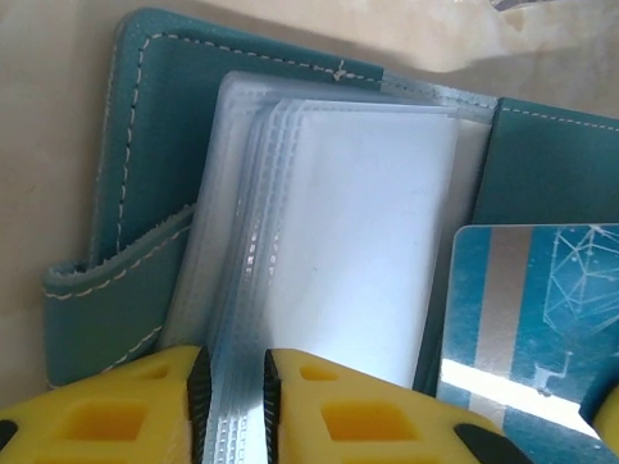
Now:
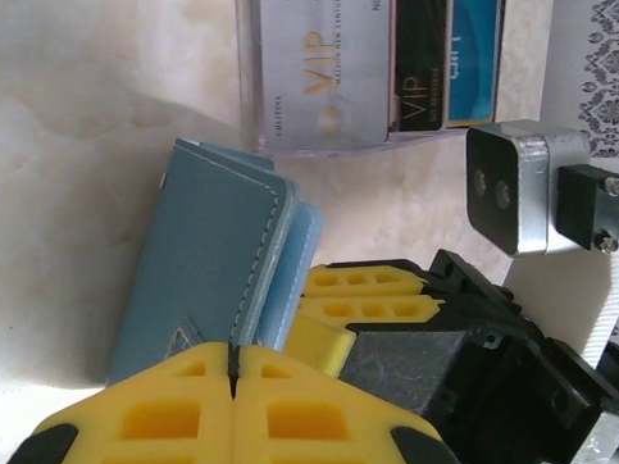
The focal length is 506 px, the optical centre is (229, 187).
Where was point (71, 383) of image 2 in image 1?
hidden
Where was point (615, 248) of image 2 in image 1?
out of view
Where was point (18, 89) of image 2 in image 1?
out of view
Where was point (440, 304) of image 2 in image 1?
out of view
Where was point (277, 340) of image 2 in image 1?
moved
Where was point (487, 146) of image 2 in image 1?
moved
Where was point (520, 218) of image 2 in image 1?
out of view
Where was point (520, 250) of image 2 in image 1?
out of view
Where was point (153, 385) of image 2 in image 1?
on the gripper
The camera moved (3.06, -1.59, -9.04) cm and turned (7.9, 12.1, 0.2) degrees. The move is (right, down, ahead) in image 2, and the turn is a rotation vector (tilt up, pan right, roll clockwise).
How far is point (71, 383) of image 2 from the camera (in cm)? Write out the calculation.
Same point in image 1: hidden, so can't triangulate
Depth ≈ 18.4 cm
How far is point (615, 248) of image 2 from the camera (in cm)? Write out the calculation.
Same point in image 1: out of view, so can't triangulate
Depth ≈ 14.8 cm
